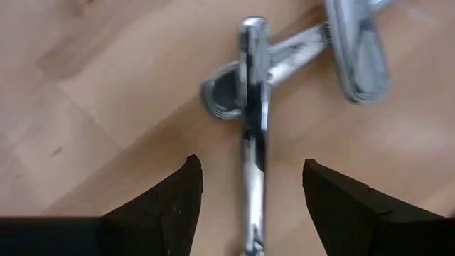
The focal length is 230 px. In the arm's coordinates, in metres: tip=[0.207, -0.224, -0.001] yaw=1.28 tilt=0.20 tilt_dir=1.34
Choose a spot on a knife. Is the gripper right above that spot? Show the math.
Knife: at (253, 156)
Going straight down, the gripper lands at: (250, 170)
Gap right in the picture ≈ -0.001 m
Gap up in the picture ≈ 0.011 m
Picture right, in the arm's axes = (cos(yaw), sin(yaw)) = (cos(1.28), sin(1.28)) = (0.287, 0.958)
Picture up, in the arm's axes = (-sin(yaw), cos(yaw)) = (-0.958, 0.287)
Move = gap right · picture right + gap up · picture up = -0.001 · (0.287, 0.958) + 0.011 · (-0.958, 0.287) = (-0.011, 0.002) m
Goal = tip + move = (0.207, -0.224) + (-0.011, 0.002) = (0.196, -0.222) m
Length of the move = √((-0.011)² + 0.002²) = 0.011 m
Lined up (within 0.02 m)? 0.011 < 0.02, so yes
